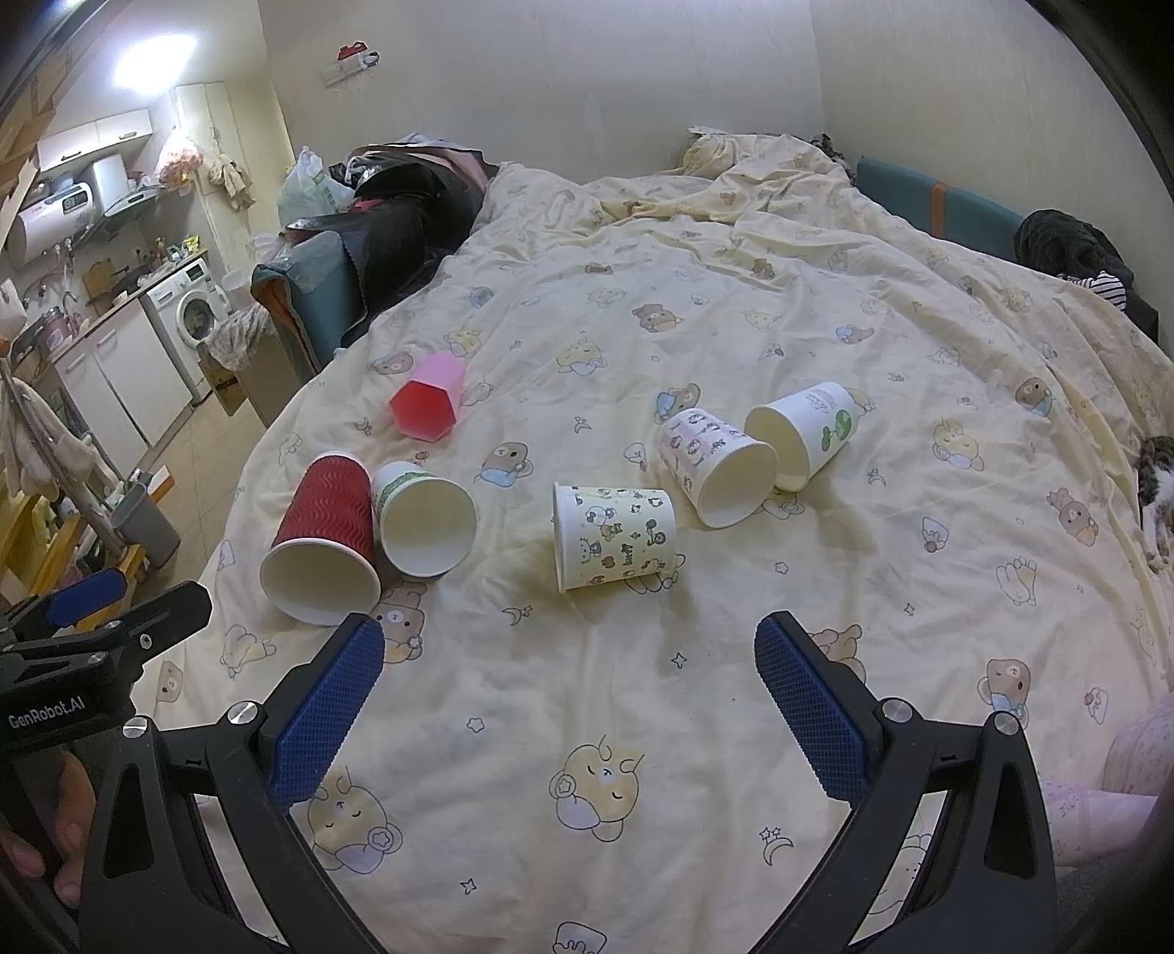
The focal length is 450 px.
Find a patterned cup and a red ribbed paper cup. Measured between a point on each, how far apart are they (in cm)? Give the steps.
Patterned cup: at (609, 531), depth ≈ 25.7 cm
Red ribbed paper cup: at (320, 574), depth ≈ 26.8 cm
Difference across the image ≈ 19.3 cm
Depth difference = 26.8 − 25.7 = 1.1 cm
Total distance = √(difference across the image² + depth difference²) = √(19.3² + 1.1²) = 19.3 cm
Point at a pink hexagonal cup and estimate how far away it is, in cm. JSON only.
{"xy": [425, 405], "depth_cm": 40.9}
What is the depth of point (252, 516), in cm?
33.4
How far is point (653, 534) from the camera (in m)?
0.261
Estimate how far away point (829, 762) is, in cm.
6.4
